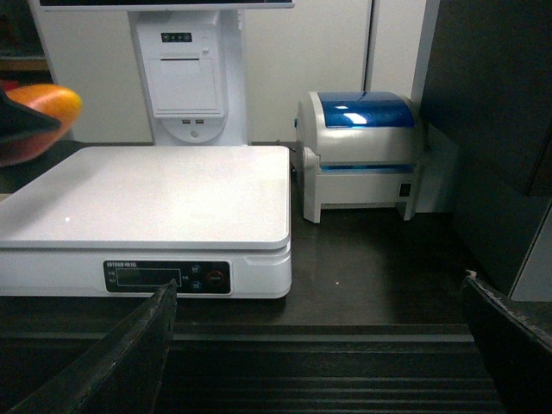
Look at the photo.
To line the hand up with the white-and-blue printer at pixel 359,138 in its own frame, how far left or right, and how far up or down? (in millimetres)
Right 91mm, down 78mm.
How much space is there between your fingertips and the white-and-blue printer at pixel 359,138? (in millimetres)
410mm.
